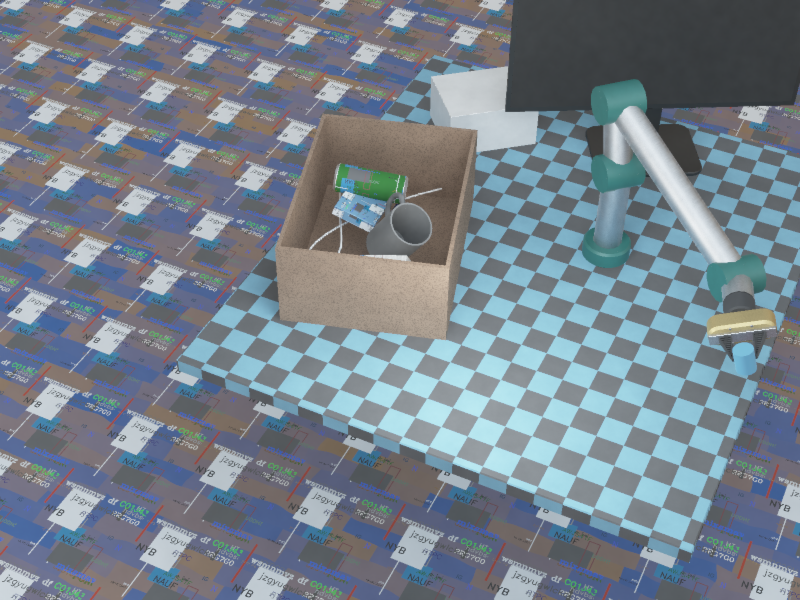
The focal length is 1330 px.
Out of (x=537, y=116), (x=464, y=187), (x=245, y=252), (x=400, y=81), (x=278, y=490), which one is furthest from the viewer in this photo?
(x=400, y=81)

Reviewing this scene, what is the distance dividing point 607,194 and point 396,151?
43.2 cm

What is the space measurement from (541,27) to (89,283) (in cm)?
153.9

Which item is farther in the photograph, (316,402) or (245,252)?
(245,252)

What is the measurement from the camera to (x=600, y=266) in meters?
2.499

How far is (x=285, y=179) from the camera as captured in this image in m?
3.852

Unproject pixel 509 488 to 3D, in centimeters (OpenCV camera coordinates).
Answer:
(17.5, 30.1, 213.3)

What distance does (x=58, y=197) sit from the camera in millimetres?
3780

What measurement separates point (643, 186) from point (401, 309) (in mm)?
653

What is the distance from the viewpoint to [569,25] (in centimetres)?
254.3

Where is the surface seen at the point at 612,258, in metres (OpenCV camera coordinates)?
(0.395, -0.077, 2.483)

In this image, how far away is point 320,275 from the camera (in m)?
2.302

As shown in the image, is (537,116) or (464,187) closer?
(464,187)

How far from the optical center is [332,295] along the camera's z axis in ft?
7.645

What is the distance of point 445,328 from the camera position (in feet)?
7.677

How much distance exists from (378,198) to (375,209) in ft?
0.078

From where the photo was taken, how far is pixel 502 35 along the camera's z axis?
4.425 m

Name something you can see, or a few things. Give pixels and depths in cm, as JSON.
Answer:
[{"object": "monitor", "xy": [654, 53], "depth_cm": 259.7}]
